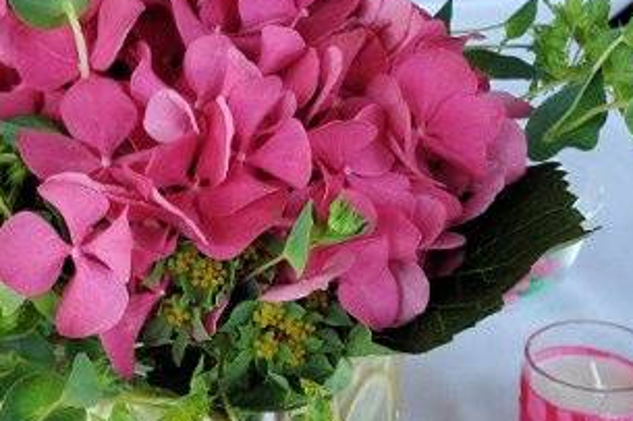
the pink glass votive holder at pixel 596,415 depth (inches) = 29.8
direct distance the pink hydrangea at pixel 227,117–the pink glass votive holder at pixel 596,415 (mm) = 225
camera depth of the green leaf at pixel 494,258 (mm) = 664
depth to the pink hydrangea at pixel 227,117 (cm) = 60.4
